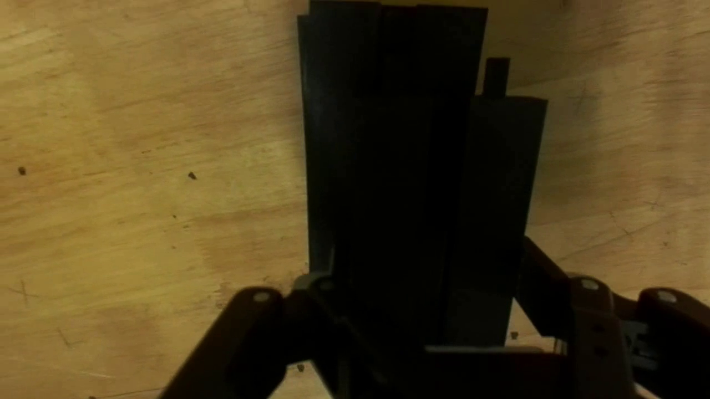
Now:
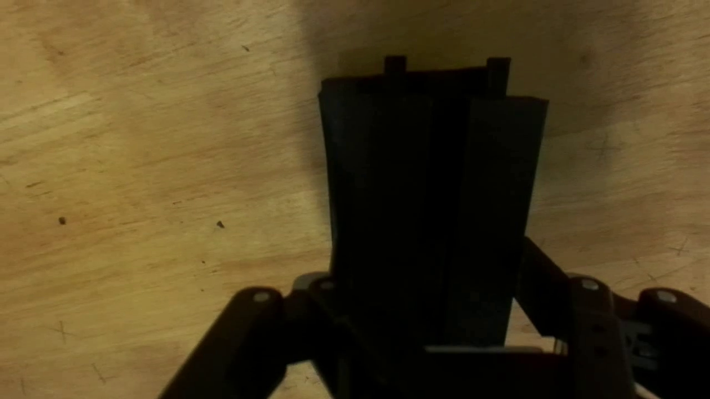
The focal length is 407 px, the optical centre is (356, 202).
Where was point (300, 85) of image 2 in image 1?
[276, 24]
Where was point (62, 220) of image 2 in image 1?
[22, 170]
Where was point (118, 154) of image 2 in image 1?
[82, 97]
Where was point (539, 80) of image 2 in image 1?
[520, 23]
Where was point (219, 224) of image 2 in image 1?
[191, 175]
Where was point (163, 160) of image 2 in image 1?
[131, 105]
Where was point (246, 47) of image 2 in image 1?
out of view
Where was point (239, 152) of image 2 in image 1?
[211, 96]
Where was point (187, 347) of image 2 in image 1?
[158, 308]
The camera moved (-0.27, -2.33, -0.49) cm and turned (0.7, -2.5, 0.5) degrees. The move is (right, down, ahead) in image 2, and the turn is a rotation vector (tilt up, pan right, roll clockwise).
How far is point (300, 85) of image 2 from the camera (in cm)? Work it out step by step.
Same point in image 1: (276, 24)
Lens distortion: small
With the camera's turn undone = (276, 24) rotated by (-0.7, 2.5, -0.5) degrees = (293, 32)
Parallax in y = 32 - 85 = -53 px
Pixels from centre = 32 - 202 = -170 px
Depth = (focal length * move down - pixels from centre * move ahead) / parallax = (407 * (-2.33) - (-170) * (-0.49)) / (-53) = (-948.31 - 83.3) / (-53) = -1031.61 / (-53) = 19.5 cm
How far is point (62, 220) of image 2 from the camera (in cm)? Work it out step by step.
Same point in image 1: (22, 170)
Lens distortion: small
With the camera's turn undone = (22, 170) rotated by (-0.7, 2.5, -0.5) degrees = (51, 179)
Parallax in y = 179 - 220 = -41 px
Pixels from centre = 179 - 202 = -23 px
Depth = (focal length * move down - pixels from centre * move ahead) / parallax = (407 * (-2.33) - (-23) * (-0.49)) / (-41) = (-948.31 - 11.27) / (-41) = -959.58 / (-41) = 23.4 cm
